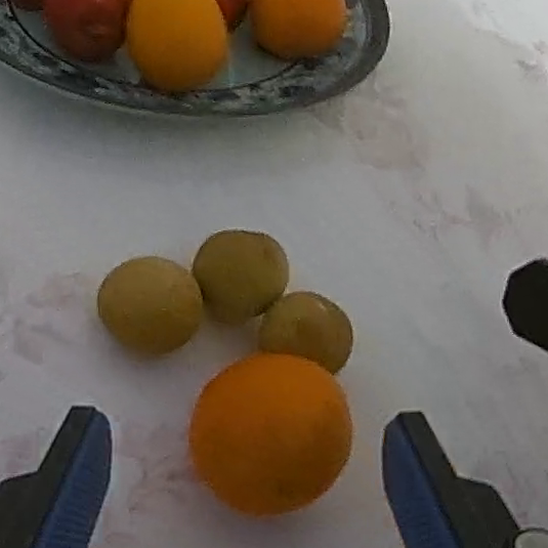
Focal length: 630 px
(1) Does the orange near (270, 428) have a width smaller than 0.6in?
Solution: Nope.
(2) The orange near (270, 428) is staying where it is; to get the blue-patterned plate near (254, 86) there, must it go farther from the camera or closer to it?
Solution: Closer.
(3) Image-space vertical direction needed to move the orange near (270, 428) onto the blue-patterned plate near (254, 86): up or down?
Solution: Up.
